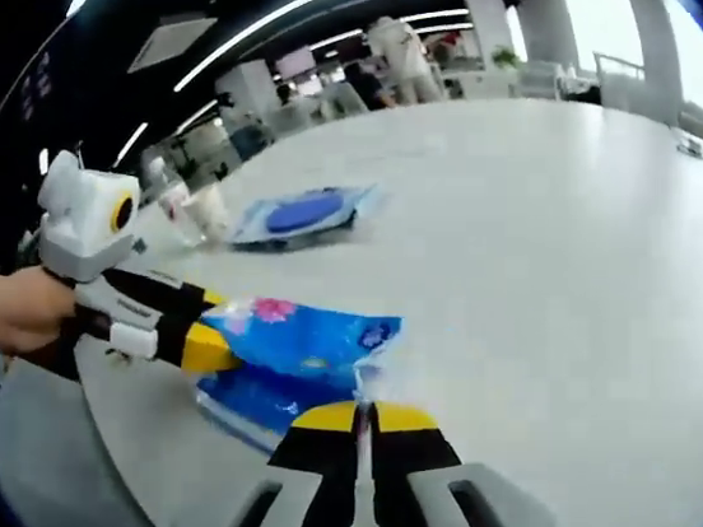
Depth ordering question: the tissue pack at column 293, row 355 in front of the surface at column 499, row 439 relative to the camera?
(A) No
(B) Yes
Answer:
A
